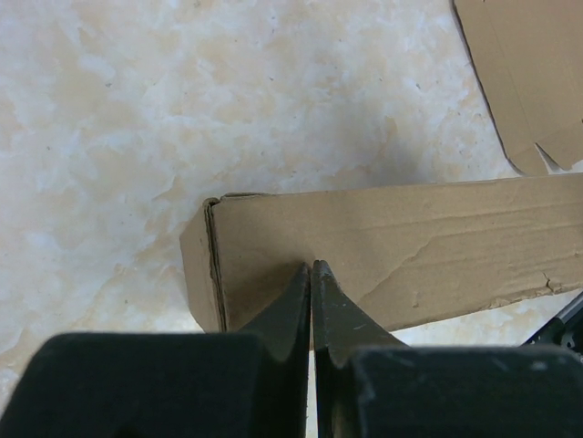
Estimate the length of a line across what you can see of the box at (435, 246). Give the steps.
Actual span ≈ 5.9 cm
Edges: (431, 185), (440, 318)
Span in pixels = sqrt((440 - 431)^2 + (318 - 185)^2) = 133 px
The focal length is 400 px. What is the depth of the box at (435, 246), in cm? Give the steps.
Distance from the camera = focal length * actual span / span in pixels = 400 * 5.9 / 133 = 17.7 cm
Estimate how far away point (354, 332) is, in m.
0.084
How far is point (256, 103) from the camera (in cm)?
34.0
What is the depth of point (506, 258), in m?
0.186
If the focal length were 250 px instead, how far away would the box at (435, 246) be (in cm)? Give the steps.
Distance from the camera = focal length * actual span / span in pixels = 250 * 5.9 / 133 = 11.1 cm
